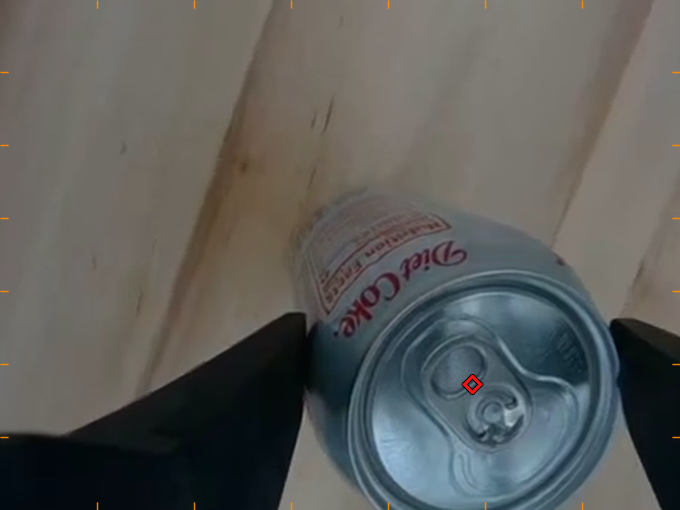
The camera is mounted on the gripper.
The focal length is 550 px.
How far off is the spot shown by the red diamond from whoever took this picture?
0.10 meters
